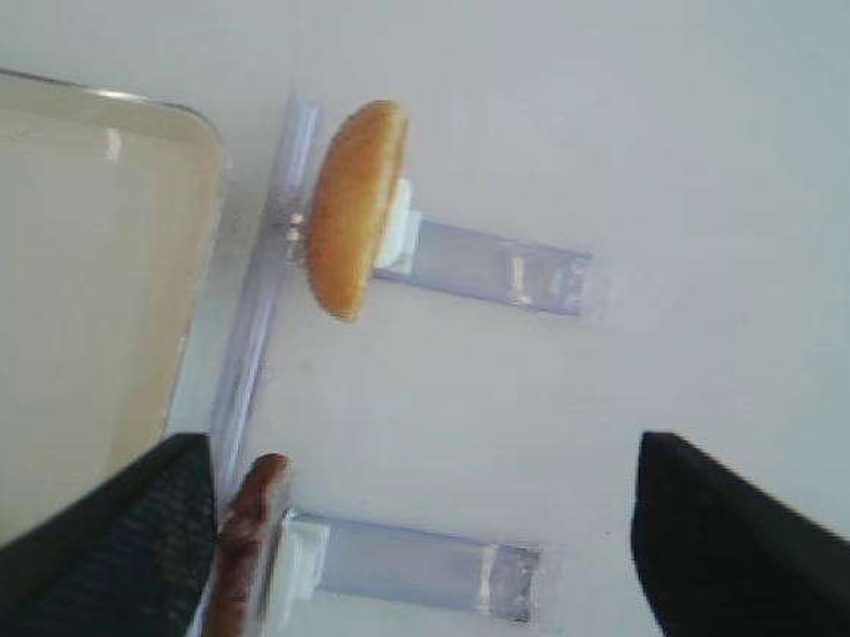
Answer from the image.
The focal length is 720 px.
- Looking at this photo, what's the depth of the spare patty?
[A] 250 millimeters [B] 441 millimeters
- A
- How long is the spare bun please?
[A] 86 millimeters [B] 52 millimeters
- A
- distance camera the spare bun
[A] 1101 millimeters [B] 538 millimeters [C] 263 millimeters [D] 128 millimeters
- C
